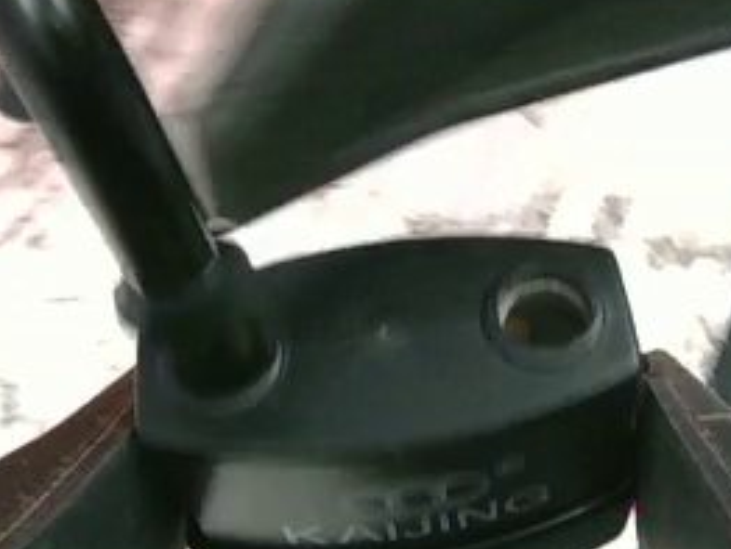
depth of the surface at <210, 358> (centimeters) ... 12
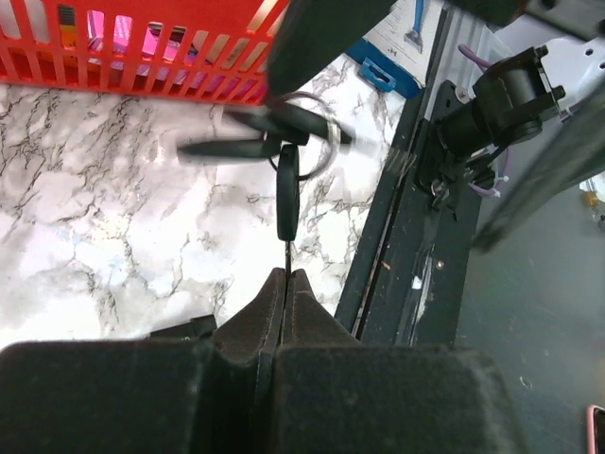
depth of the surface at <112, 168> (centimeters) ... 30
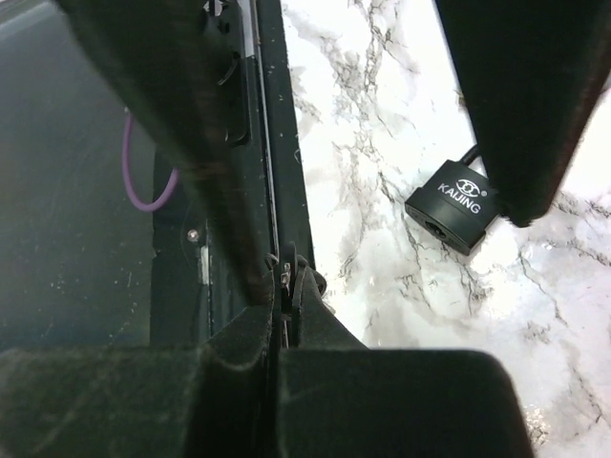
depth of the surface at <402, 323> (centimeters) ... 27
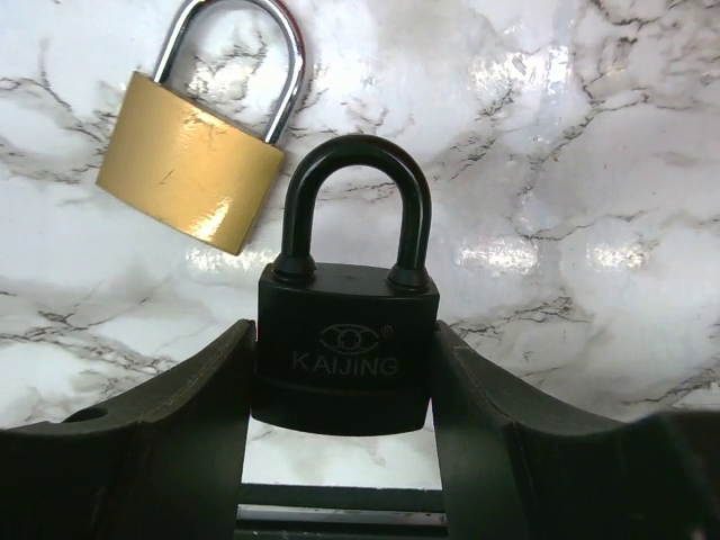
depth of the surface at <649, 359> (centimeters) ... 22
